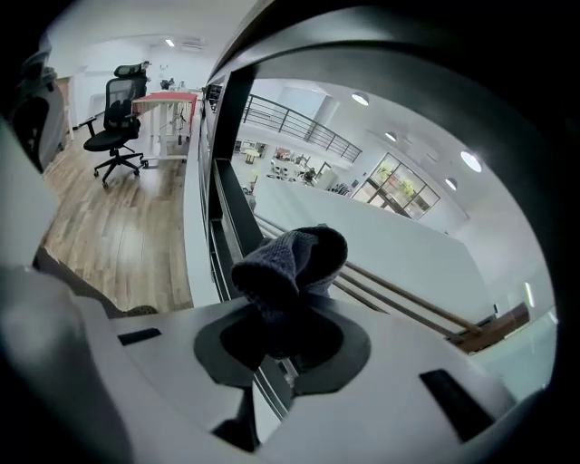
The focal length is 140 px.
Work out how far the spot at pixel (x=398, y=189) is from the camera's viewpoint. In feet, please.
17.6 feet
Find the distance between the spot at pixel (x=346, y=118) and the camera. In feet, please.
15.2 feet
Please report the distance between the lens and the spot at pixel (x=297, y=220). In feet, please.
7.8 feet
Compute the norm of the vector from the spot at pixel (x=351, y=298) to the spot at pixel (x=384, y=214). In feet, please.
3.6 feet
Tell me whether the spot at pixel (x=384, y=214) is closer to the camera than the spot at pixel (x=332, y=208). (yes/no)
yes
